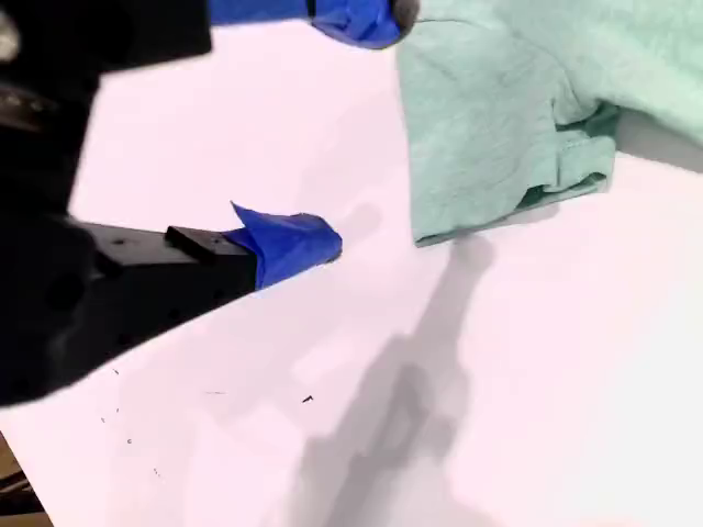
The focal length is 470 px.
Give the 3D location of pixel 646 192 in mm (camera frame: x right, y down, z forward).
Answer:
(74, -19, 132)

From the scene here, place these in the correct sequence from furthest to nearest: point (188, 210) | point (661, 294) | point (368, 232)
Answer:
point (188, 210) → point (368, 232) → point (661, 294)

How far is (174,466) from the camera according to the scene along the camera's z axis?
214 mm

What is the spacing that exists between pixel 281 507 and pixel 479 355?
99mm

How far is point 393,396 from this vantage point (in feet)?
0.521

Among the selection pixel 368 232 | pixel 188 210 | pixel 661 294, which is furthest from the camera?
pixel 188 210

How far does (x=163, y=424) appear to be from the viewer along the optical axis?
225 mm

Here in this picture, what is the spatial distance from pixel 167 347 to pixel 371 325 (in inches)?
4.89

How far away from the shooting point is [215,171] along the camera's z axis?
255 mm

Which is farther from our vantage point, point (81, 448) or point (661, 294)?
point (81, 448)

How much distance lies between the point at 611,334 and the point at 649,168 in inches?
2.03

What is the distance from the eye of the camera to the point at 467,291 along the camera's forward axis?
0.505 feet

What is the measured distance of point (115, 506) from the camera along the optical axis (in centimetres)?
23.0

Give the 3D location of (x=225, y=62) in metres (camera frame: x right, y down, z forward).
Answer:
(-0.086, -0.121, 0.275)

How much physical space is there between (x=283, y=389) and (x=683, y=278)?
142 mm

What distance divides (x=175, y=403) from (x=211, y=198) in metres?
0.112

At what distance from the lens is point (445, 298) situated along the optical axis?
0.157 m

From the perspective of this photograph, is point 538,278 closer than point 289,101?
Yes

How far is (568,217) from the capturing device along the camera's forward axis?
14.3cm

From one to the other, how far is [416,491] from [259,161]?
172 mm

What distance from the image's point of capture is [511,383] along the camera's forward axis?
138 mm

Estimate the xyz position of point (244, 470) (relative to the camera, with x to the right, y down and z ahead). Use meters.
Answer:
(-0.052, 0.094, 0.189)

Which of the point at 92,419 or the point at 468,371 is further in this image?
the point at 92,419
